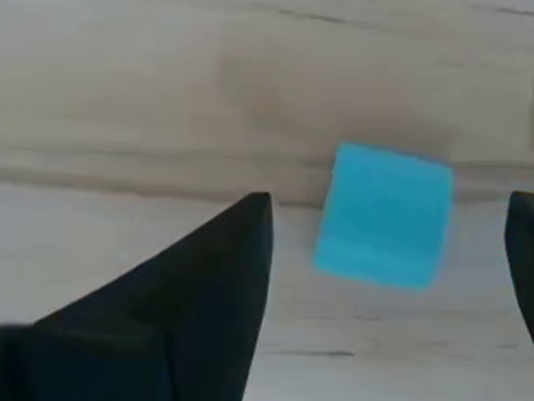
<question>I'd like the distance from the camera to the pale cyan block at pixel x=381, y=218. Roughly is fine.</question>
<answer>0.14 m.</answer>
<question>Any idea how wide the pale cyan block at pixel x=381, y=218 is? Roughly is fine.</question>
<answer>0.03 m.</answer>
